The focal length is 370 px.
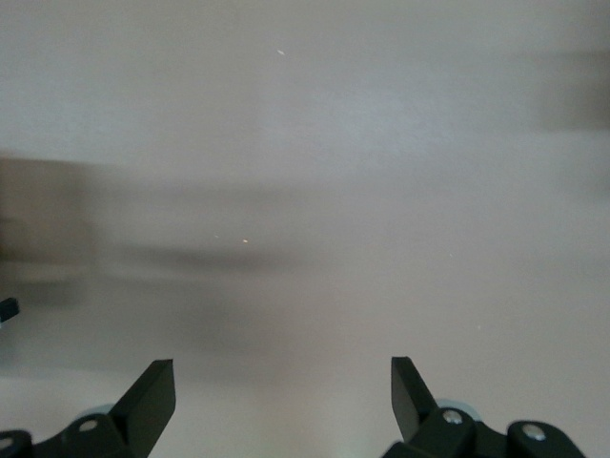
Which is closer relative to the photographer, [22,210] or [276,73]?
[276,73]

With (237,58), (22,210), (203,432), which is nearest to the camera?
(237,58)

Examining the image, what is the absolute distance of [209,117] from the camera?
52.7 centimetres

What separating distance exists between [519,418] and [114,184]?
0.75 metres

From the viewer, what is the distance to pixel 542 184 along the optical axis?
0.53 meters

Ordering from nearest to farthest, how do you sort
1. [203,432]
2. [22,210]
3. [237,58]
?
[237,58]
[22,210]
[203,432]

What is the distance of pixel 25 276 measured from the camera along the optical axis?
595mm

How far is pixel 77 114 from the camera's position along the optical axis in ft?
1.75

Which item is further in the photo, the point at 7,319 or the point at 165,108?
the point at 7,319

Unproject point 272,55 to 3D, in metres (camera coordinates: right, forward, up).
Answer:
(-0.049, 0.505, 0.240)

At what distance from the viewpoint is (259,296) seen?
1.915 feet

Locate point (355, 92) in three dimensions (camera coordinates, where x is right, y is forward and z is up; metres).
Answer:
(0.067, 0.510, 0.192)

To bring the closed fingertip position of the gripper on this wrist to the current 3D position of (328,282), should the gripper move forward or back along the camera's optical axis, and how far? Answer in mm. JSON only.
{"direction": "forward", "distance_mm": 410}

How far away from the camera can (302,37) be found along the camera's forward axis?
0.50 m

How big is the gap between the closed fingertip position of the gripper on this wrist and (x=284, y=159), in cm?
40.6

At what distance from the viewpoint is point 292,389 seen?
618 millimetres

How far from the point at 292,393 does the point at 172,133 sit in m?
0.46

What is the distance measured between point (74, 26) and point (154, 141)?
0.610ft

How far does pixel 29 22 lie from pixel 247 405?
2.183ft

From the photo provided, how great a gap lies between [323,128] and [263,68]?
0.12 metres

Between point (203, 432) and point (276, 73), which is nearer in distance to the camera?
point (276, 73)

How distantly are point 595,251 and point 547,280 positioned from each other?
0.08 metres

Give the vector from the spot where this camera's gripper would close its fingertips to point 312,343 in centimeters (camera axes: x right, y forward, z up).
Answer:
(1.8, 43.3, -12.2)

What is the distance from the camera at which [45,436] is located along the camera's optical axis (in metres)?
0.66

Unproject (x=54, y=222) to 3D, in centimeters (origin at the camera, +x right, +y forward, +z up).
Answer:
(-39.6, 57.3, 1.2)

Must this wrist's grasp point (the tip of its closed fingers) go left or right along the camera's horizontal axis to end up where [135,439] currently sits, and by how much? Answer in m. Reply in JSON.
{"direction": "left", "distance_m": 0.044}

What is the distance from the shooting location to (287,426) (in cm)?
63.4
